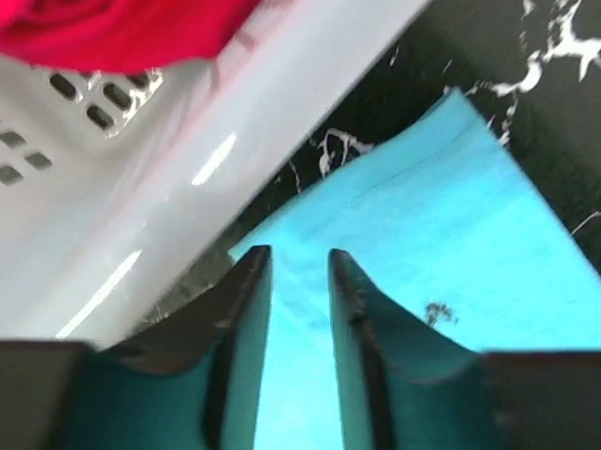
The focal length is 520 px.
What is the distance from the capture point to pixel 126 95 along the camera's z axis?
0.561 feet

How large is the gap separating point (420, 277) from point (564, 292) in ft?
0.176

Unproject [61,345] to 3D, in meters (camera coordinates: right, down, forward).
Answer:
(-0.016, 0.008, 0.035)

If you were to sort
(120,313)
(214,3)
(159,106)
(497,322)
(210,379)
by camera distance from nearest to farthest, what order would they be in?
(210,379), (120,313), (214,3), (159,106), (497,322)

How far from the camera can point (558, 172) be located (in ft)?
0.591

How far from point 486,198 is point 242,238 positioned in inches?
3.45

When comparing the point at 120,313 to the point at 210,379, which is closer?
the point at 210,379

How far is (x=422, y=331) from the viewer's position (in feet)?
0.293

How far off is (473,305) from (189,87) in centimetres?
12.5

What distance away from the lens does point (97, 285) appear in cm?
9.1

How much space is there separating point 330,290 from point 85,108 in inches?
4.00

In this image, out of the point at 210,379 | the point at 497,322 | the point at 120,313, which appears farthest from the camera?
the point at 497,322

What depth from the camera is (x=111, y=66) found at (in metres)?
0.133

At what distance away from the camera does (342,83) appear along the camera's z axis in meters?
0.079

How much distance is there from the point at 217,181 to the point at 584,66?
14.9cm

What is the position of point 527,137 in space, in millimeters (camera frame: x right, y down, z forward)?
(79, -31, 178)

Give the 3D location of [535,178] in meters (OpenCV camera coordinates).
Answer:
(0.083, -0.016, 0.181)

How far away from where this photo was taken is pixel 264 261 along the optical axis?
5.43 inches

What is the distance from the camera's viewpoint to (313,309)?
0.189 meters

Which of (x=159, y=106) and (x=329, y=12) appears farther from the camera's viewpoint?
(x=159, y=106)

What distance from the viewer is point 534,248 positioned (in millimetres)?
184

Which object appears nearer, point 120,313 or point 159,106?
point 120,313

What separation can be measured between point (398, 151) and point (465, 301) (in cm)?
6.0
